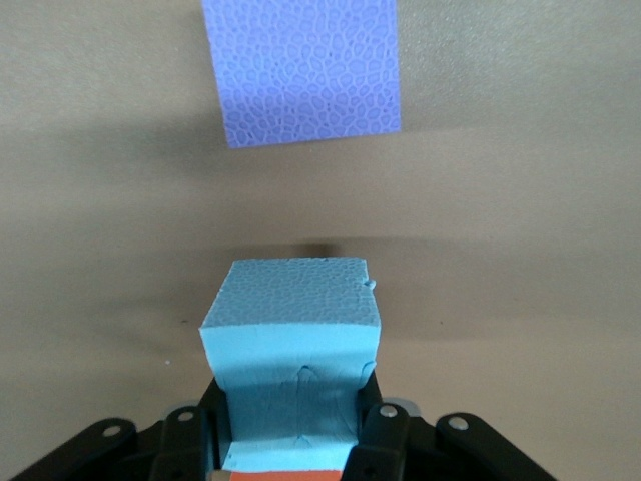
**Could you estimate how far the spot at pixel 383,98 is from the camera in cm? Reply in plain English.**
Around 14.1 centimetres.

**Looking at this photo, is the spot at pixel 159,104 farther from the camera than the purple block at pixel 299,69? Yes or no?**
yes

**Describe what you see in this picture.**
A black gripper at the bottom edge has a light blue foam-like block between its fingers, with a bit of orange showing below it, and a purple textured block lies ahead on a plain beige-grey surface.

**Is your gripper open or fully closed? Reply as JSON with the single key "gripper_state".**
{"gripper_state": "open"}

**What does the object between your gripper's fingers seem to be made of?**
It seems to be made of foam.

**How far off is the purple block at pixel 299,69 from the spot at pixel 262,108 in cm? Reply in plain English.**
Somewhere around 1.9 centimetres.

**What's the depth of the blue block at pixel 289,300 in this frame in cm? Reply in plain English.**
Depth: 14.1 centimetres.

